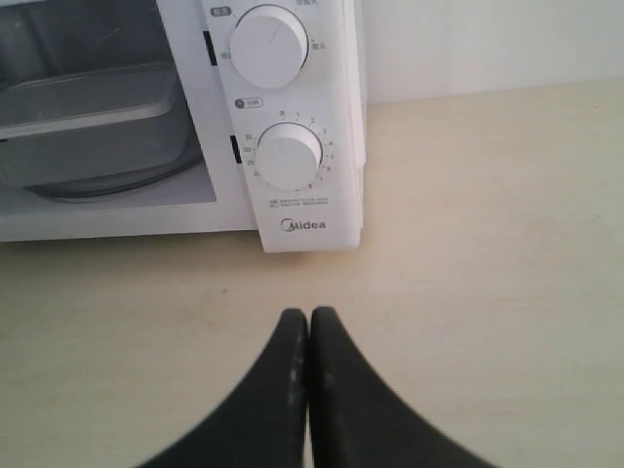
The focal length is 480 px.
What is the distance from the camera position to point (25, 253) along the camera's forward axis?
49.7 cm

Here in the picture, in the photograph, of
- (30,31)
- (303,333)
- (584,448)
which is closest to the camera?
(303,333)

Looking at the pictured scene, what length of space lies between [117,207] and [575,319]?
1.261 feet

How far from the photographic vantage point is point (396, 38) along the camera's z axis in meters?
0.60

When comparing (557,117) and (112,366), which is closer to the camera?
(112,366)

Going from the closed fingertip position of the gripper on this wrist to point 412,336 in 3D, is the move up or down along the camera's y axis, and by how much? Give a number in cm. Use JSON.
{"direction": "down", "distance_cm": 5.4}

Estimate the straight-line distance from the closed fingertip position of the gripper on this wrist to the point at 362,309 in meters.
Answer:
0.25

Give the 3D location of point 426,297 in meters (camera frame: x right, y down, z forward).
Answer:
(0.088, 0.063, 0.364)

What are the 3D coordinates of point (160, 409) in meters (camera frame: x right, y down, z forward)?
(-0.100, 0.130, 0.323)

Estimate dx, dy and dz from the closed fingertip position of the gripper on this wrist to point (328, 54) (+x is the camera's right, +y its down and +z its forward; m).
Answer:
(0.011, -0.129, 0.173)

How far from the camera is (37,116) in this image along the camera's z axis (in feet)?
1.45

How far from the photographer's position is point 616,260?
1.197ft

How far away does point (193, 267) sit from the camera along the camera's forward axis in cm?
43.9

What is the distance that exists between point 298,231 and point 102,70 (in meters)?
0.31

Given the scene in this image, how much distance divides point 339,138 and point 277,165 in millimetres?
47

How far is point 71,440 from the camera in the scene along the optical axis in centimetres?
31.4

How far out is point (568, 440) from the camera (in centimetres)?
26.5

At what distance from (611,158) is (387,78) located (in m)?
0.28

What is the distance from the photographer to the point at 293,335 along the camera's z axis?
0.10 meters

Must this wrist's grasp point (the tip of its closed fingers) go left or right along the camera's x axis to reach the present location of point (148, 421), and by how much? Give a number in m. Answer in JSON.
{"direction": "left", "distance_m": 0.105}

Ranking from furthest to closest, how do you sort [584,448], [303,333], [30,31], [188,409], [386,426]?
[30,31]
[188,409]
[584,448]
[303,333]
[386,426]

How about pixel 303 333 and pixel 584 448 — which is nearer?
pixel 303 333

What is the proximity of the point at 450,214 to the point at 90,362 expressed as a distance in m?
0.32

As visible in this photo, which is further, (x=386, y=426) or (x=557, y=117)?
(x=557, y=117)

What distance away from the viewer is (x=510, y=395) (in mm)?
291

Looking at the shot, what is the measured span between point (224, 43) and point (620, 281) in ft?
1.05

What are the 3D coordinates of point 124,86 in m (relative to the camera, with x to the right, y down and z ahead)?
(-0.185, -0.127, 0.480)
